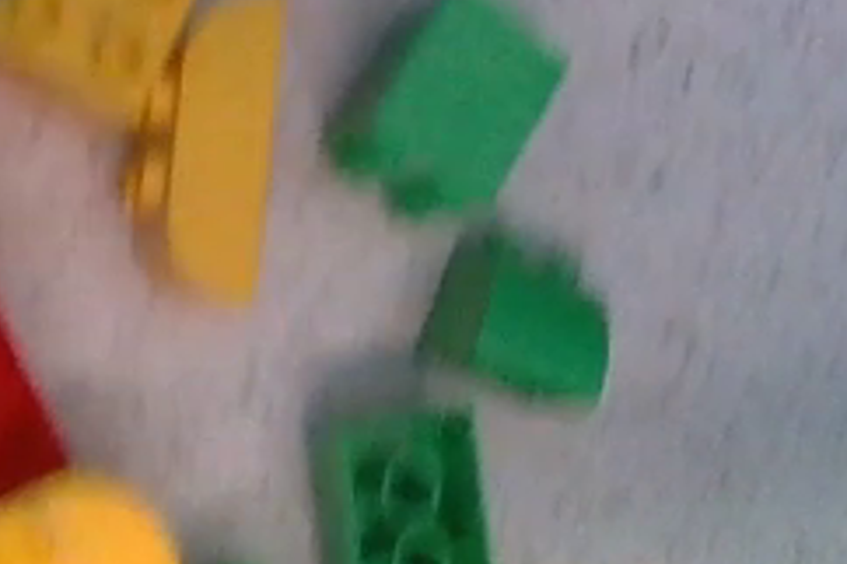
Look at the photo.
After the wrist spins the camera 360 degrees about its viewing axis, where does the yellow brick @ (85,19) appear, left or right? left
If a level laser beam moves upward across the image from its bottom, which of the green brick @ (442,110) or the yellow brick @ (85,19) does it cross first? the green brick
